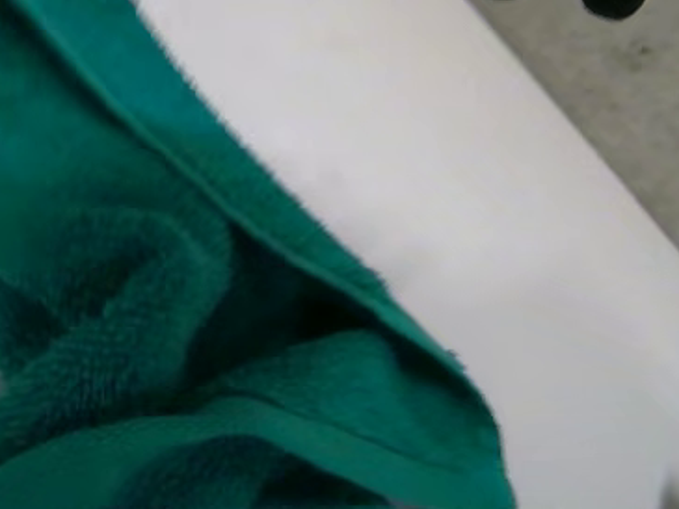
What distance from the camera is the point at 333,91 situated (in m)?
0.40

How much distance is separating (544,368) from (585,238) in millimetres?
157

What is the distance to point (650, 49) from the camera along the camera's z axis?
1.934ft

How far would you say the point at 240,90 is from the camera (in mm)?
349

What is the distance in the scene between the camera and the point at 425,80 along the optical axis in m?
0.49

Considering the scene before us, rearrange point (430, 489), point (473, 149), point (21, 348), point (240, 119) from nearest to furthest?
point (21, 348) → point (430, 489) → point (240, 119) → point (473, 149)

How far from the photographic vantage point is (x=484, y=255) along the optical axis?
16.02 inches

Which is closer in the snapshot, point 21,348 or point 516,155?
point 21,348

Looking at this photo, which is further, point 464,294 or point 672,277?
point 672,277

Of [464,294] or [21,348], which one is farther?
[464,294]

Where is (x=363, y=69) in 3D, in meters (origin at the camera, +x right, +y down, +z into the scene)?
(0.014, -0.112, 0.441)

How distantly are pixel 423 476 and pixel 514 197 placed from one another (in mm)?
253

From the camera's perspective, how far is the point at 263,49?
38.3cm

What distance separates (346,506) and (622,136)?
0.48 metres

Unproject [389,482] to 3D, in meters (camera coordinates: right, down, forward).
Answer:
(0.016, 0.074, 0.243)

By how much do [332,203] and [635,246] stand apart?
0.31 m

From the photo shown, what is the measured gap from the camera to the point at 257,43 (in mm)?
381

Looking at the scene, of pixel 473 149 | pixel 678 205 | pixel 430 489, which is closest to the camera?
pixel 430 489

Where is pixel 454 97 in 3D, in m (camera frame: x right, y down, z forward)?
(0.078, -0.107, 0.504)

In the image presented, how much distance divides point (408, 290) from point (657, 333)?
0.23m

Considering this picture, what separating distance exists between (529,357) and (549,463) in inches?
2.24

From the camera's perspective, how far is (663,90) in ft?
1.95

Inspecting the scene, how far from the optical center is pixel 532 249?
0.45m
